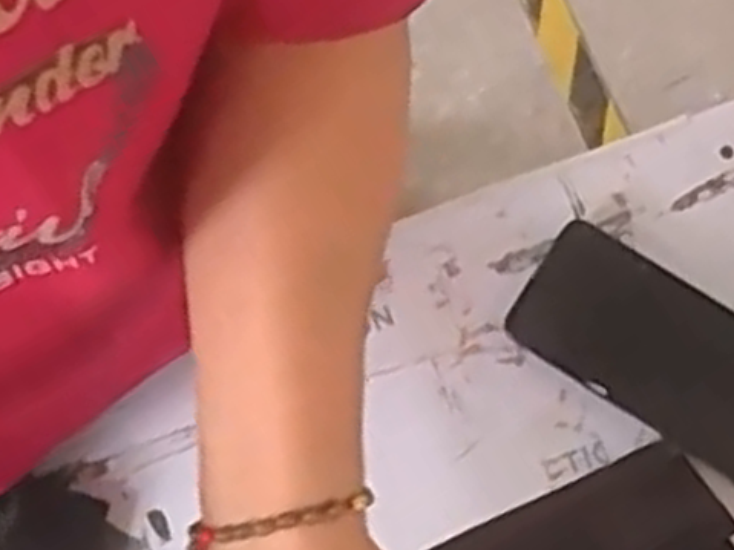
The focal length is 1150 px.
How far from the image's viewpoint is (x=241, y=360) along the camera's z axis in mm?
394

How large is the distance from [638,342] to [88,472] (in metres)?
0.303

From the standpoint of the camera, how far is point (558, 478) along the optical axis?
2.004 ft

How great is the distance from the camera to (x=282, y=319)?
38.8 centimetres

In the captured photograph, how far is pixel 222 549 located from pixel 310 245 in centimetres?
10.8

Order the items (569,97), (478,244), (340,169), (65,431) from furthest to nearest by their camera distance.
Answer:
(569,97)
(478,244)
(65,431)
(340,169)

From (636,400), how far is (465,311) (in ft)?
0.344

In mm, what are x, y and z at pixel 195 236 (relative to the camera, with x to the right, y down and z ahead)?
(-59, -13, 403)

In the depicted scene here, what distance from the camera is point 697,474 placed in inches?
23.56

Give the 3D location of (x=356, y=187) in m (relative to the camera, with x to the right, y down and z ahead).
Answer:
(-0.004, -0.030, 0.391)

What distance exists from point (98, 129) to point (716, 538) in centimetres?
40.4

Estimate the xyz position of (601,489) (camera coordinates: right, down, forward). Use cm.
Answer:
(12.6, 11.6, 61.7)

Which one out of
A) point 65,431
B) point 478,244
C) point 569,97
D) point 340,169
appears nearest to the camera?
point 340,169

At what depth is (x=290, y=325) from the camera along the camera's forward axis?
1.274 ft

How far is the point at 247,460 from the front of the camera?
39.0 centimetres

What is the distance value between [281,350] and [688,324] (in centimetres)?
31.2

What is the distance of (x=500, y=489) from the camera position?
613 millimetres

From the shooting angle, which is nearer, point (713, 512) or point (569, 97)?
point (713, 512)

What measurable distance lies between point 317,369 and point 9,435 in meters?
0.206

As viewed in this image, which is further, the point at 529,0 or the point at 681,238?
the point at 529,0

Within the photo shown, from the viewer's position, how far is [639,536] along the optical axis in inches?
23.70

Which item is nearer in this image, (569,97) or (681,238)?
(681,238)

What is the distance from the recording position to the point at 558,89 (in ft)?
5.077
